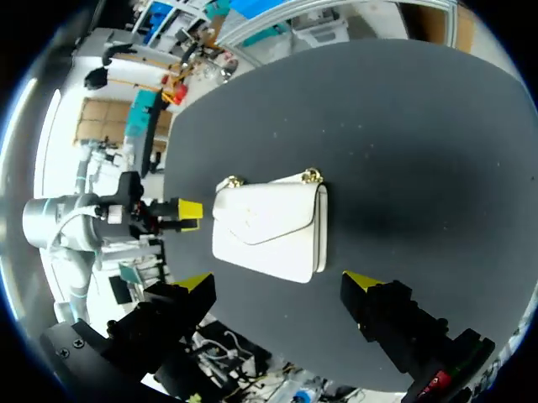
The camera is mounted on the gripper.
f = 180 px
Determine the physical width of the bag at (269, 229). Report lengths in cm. 13.8cm
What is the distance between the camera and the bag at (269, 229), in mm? 246mm
